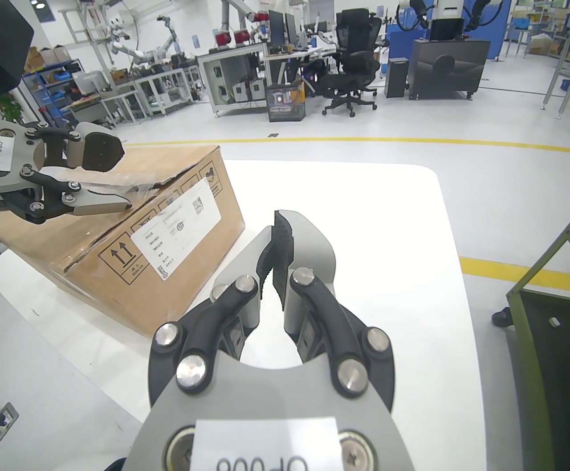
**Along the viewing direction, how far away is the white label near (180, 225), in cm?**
About 27.5 cm.

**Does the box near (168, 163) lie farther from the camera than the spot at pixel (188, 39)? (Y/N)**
N.

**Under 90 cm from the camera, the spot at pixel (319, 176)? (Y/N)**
Y.

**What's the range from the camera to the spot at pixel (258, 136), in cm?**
About 249.8 cm.

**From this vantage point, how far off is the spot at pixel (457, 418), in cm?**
About 17.9 cm.

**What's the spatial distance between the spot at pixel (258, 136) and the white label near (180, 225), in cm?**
About 247.7 cm.

